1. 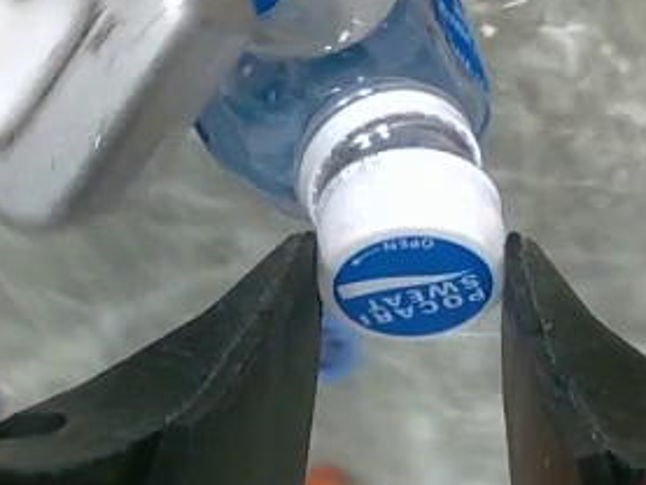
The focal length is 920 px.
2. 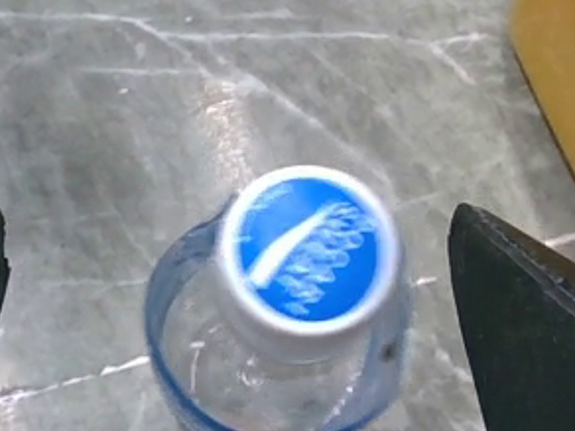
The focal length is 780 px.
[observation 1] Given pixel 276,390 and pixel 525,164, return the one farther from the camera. pixel 525,164
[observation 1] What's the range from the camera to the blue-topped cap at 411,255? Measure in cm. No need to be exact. 13 cm
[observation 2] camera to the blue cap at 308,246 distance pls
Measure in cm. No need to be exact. 13 cm
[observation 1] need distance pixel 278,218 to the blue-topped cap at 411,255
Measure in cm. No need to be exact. 29 cm
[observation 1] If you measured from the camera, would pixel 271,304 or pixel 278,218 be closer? pixel 271,304
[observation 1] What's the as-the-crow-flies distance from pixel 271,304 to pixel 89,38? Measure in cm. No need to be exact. 4 cm
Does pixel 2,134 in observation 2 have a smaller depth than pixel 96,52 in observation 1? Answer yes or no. no
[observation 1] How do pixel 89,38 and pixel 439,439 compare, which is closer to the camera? pixel 89,38
